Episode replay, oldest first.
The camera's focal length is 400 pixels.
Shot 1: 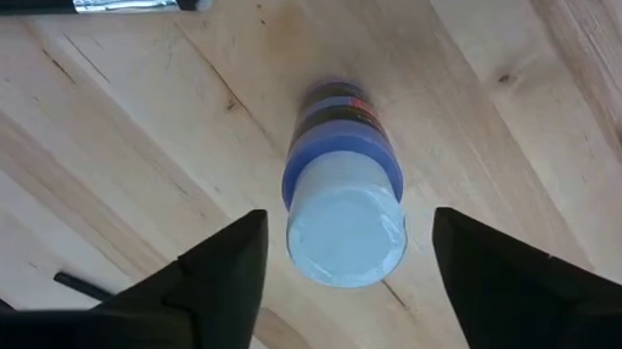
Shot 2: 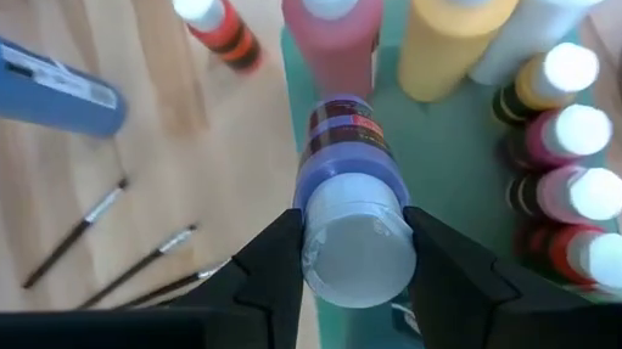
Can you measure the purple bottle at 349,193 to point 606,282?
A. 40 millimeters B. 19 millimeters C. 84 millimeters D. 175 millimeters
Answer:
D.
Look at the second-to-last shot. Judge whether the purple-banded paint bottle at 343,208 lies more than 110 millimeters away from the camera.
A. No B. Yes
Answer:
A.
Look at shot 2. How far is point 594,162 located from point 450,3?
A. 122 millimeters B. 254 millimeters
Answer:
A.
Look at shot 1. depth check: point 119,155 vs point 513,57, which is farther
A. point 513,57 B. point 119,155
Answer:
B.
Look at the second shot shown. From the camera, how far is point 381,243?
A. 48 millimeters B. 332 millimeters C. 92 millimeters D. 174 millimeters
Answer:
C.
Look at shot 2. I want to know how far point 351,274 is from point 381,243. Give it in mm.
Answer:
11 millimeters
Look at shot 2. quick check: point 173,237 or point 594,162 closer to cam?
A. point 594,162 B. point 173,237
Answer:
A.
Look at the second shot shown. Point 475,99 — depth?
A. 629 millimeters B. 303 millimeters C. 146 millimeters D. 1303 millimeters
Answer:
B.
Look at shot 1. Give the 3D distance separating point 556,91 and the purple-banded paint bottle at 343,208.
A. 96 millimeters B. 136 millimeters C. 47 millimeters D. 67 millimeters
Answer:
B.
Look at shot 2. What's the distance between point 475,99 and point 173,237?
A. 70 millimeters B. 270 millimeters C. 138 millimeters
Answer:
B.
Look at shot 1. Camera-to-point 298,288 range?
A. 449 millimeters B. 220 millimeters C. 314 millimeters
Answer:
B.
